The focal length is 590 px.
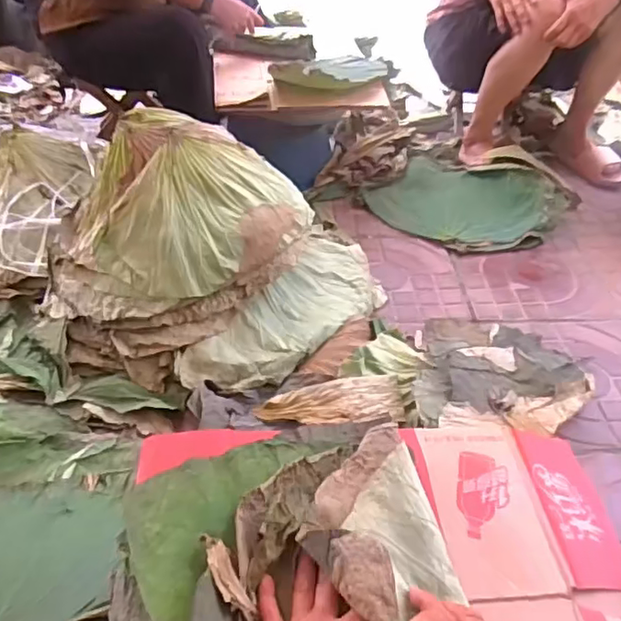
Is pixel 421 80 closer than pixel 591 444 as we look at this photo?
No

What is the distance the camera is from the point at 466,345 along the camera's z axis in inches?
39.88

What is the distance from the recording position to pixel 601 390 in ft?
3.323

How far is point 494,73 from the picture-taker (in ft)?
4.609

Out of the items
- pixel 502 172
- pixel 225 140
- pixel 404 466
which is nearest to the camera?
pixel 404 466

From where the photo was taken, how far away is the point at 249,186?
1006mm

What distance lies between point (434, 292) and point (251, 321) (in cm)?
41.7

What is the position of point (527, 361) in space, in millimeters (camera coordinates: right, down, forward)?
(373, 88, 1017)

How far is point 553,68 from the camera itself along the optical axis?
1.651 m

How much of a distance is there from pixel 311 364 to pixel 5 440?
1.557 feet

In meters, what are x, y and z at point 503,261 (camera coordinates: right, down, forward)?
(0.422, -0.107, 1.293)

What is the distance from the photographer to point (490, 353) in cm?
101.3

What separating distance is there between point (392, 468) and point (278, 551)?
0.124 m

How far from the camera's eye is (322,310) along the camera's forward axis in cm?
107.3

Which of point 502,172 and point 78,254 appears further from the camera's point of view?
point 502,172

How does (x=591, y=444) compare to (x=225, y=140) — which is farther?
(x=225, y=140)

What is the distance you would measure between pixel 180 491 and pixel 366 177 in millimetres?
1106

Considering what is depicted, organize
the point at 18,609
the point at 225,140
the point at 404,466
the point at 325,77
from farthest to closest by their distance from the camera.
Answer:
the point at 325,77 → the point at 225,140 → the point at 18,609 → the point at 404,466

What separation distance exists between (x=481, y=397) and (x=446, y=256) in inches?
18.02

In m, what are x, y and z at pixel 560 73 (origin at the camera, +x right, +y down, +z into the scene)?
(0.693, -0.655, 1.639)

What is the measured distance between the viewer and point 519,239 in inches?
51.63

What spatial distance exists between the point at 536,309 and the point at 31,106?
1571mm

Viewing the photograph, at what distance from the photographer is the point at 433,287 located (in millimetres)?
1223
